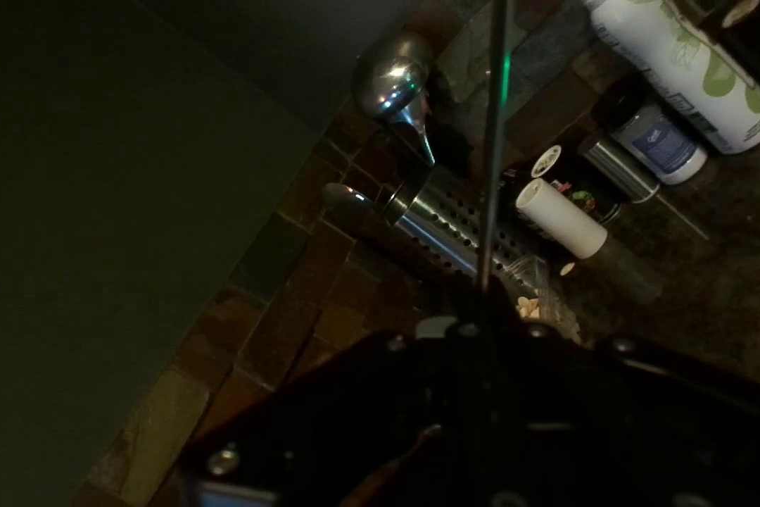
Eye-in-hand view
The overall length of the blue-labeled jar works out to 0.11 m.
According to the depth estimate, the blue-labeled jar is 0.46 m from the camera.
